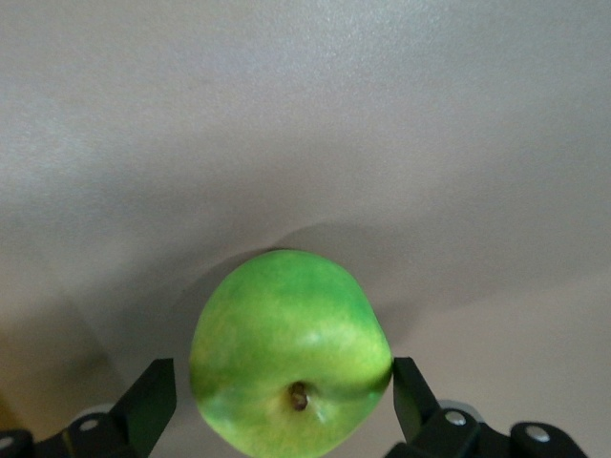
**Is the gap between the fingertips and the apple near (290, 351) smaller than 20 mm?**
nope

